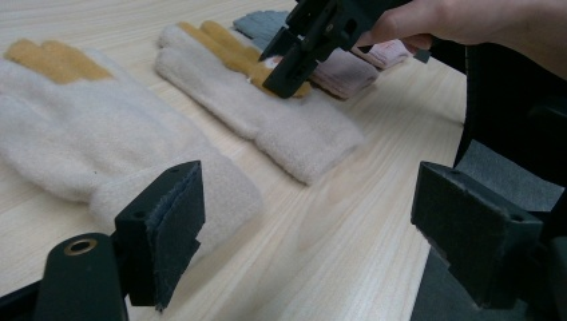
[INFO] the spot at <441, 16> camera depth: 204 mm
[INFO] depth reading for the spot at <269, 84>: 220 mm
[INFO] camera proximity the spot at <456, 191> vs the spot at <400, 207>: the spot at <456, 191>
